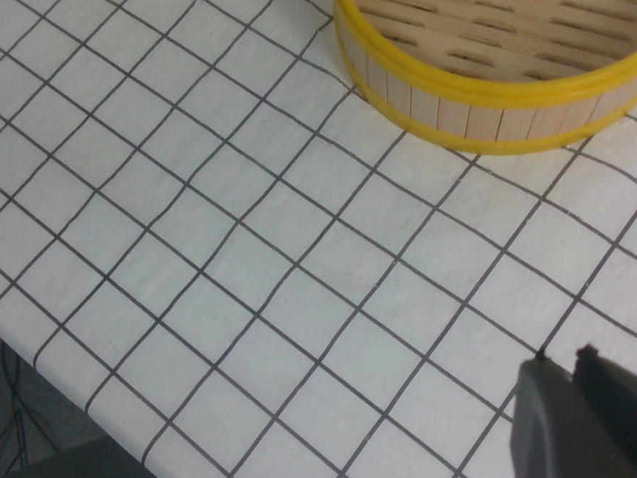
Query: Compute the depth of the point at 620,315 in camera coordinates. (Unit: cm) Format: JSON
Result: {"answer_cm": 36.8}
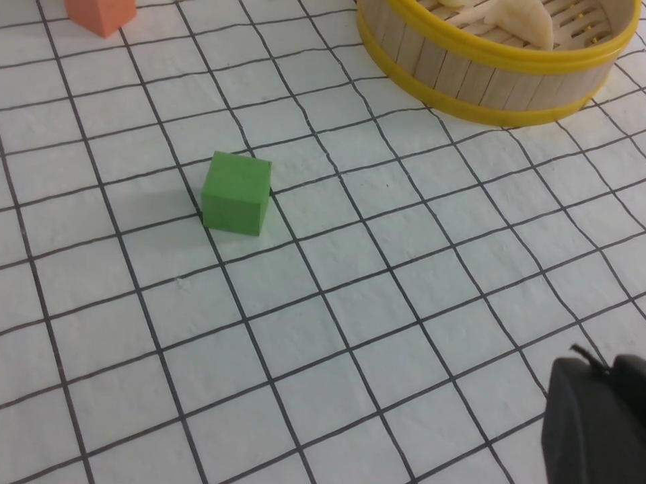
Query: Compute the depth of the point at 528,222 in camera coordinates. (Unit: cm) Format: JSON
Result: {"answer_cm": 43.2}
